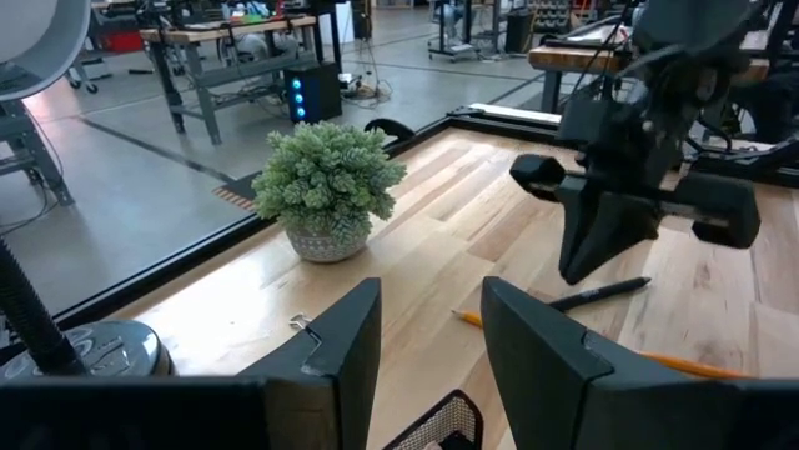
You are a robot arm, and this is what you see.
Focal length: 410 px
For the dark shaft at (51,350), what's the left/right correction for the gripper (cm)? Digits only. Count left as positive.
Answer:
27.4
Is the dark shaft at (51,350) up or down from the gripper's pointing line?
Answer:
down
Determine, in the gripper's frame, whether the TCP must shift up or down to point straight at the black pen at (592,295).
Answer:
down
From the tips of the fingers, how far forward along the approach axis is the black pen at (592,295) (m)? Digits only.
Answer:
0.243
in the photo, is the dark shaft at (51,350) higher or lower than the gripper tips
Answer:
lower
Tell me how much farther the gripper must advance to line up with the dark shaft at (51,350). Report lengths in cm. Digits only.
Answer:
15.3
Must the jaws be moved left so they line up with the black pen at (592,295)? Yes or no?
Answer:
no
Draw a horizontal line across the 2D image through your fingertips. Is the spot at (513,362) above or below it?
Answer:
below
